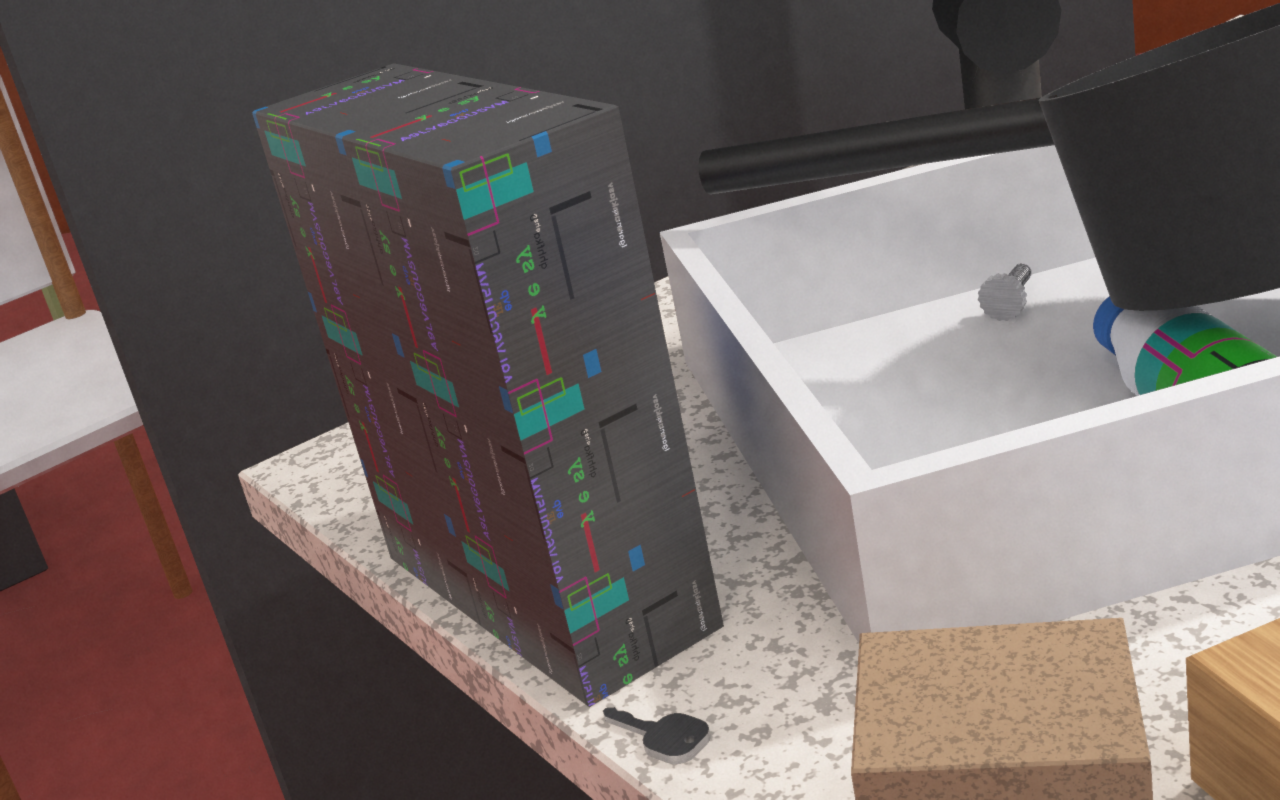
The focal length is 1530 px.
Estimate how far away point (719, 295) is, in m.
0.693
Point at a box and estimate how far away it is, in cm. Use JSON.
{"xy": [502, 360], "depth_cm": 50.0}
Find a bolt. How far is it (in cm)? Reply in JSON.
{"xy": [1005, 293], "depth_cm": 77.2}
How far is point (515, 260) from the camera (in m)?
0.493
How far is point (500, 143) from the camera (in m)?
0.485
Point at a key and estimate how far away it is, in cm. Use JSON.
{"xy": [665, 734], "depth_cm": 53.4}
